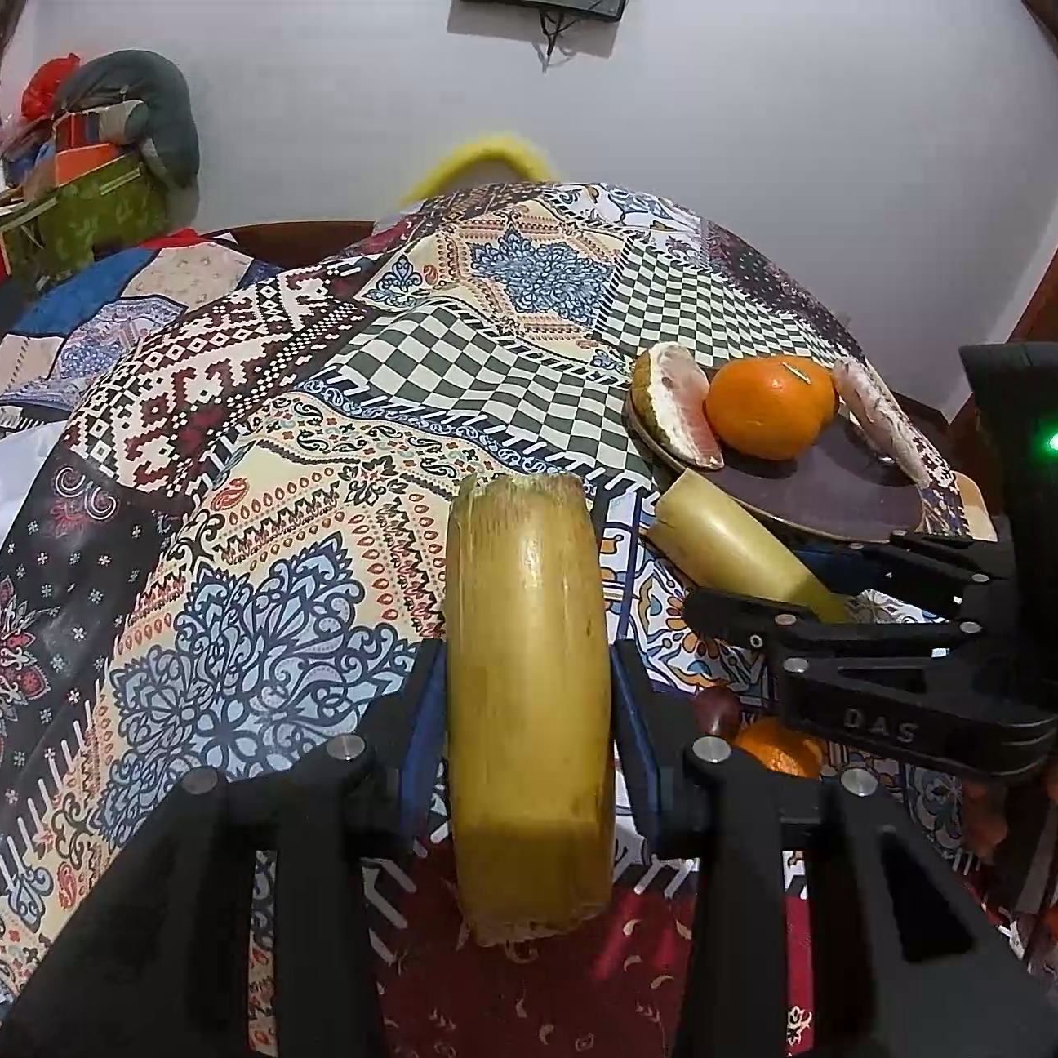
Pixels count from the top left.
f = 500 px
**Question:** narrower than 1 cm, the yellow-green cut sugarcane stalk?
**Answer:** no

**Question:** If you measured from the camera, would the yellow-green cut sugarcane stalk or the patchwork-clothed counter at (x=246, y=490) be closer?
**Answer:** the yellow-green cut sugarcane stalk

